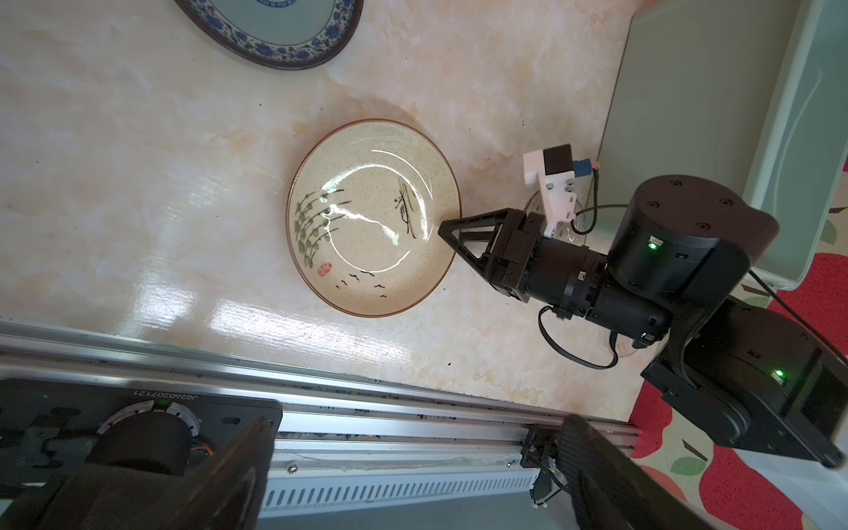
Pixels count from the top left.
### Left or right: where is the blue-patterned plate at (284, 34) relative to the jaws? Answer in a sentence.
Horizontally, the blue-patterned plate at (284, 34) is offset from the gripper to the left.

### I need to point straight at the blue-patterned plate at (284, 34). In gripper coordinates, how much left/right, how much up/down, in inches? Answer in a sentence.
Aligning the claw with the blue-patterned plate at (284, 34) in the gripper's frame takes 4.2 inches to the left and 5.3 inches up.

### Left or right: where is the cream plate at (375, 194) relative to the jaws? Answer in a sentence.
Horizontally, the cream plate at (375, 194) is offset from the gripper to the left.

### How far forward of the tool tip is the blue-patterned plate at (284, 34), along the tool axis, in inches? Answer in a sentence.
Along where the gripper points, the separation between its tips and the blue-patterned plate at (284, 34) is 9.4 inches.

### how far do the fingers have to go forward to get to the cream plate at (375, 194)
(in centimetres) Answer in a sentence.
Along the tool axis, the cream plate at (375, 194) sits beyond the tool tip by 24.4 centimetres.

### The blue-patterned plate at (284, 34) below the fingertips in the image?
No.

